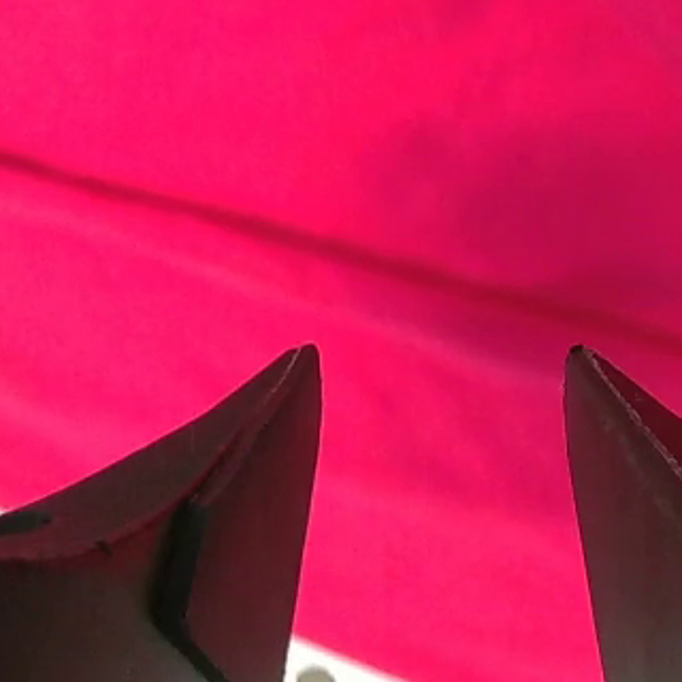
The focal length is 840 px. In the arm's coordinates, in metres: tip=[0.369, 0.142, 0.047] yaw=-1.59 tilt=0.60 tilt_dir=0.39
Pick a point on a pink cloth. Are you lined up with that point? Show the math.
Pink cloth: pixel (452, 62)
Where the gripper would land if lowered vertically: (486, 298)
Gap right in the image ≈ -0.007 m
Gap up in the image ≈ 0.051 m
Image right, in the arm's axes = (cos(yaw), sin(yaw)) = (cos(-1.59), sin(-1.59)) = (-0.019, -1.000)
Image up, in the arm's axes = (-sin(yaw), cos(yaw)) = (1.000, -0.019)
Move = gap right × image right + gap up × image up = -0.007 × (-0.019, -1.000) + 0.051 × (1.000, -0.019) = (0.051, 0.006) m
New position = tip + move = (0.369, 0.142) + (0.051, 0.006) = (0.420, 0.148) m
Length of the move = √(0.051² + 0.006²) = 0.051 m
Lined up (within 0.02 m)? 0.051 ≥ 0.02, so no
